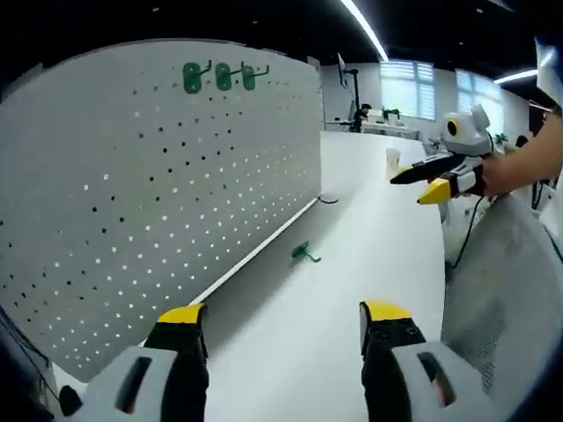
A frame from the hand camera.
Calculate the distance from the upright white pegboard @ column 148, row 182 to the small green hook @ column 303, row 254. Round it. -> 11in.
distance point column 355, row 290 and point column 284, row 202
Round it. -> 9in.
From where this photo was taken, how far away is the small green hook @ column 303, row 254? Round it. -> 14in.
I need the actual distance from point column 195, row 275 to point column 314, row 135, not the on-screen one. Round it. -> 16in.
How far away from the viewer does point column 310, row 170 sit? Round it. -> 19in.
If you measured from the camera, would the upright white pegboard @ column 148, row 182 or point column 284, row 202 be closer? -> The upright white pegboard @ column 148, row 182.
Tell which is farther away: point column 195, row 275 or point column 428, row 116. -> Point column 428, row 116.
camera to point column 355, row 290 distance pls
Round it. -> 11in.
